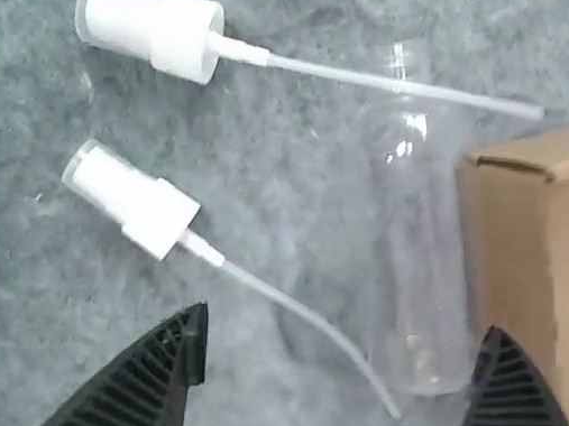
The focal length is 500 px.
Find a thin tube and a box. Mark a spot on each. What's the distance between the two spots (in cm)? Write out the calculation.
Thin tube: pixel (519, 109), depth ≈ 18.4 cm
Box: pixel (537, 195), depth ≈ 14.5 cm
Difference across the image ≈ 3.8 cm
Depth difference = 18.4 - 14.5 = 3.9 cm
Straight-line distance = sqrt(difference across the image^2 + depth difference^2) = sqrt(3.8^2 + 3.9^2) = 5.4 cm
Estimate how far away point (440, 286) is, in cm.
20.0
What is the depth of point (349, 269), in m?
0.193
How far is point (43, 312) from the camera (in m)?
0.183
